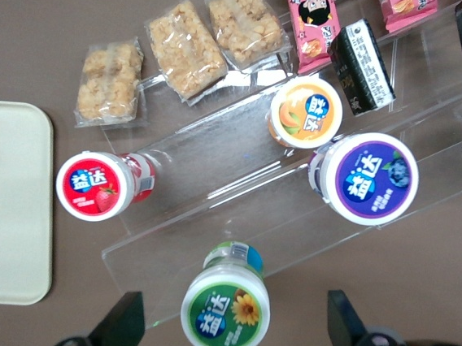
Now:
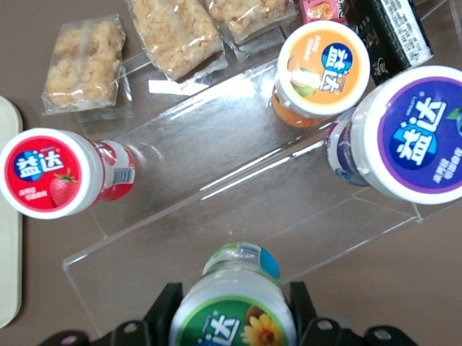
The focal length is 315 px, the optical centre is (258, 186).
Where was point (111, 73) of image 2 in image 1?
[132, 92]
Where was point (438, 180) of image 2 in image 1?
[374, 210]
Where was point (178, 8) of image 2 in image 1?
[190, 37]
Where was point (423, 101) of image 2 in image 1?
[366, 157]
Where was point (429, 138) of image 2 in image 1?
[369, 182]
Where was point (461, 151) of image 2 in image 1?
[391, 191]
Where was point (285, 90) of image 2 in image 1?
[277, 128]
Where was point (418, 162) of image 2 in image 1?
[362, 198]
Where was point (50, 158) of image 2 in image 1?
[96, 176]
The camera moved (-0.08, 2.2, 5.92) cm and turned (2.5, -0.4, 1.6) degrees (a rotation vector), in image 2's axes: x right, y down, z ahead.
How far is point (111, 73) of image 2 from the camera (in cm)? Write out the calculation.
Same point in image 1: (132, 92)
Lens distortion: small
Corrected for the turn = (132, 92) rotated by (-2.5, 0.4, -1.6) degrees = (134, 110)
Shift in y = 110 - 73 = 37 px
Pixels from centre = 110 - 186 = -76 px
Depth = (focal length × move down - pixels from centre × move ahead) / shift = (315 × 2.2 - (-76) × 5.92) / 37 = (693 - (-449.92)) / 37 = 1142.92 / 37 = 30.9 cm
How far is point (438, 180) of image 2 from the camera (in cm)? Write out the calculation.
Same point in image 1: (374, 210)
Lens distortion: small
Corrected for the turn = (374, 210) rotated by (-2.5, 0.4, -1.6) degrees = (378, 221)
Shift in x = 378 - 438 = -60 px
Pixels from centre = 378 - 258 = 120 px
Depth = (focal length × move right - pixels from centre × move ahead) / shift = (315 × (-0.08) - 120 × 5.92) / (-60) = (-25.2 - 710.4) / (-60) = -735.6 / (-60) = 12.3 cm
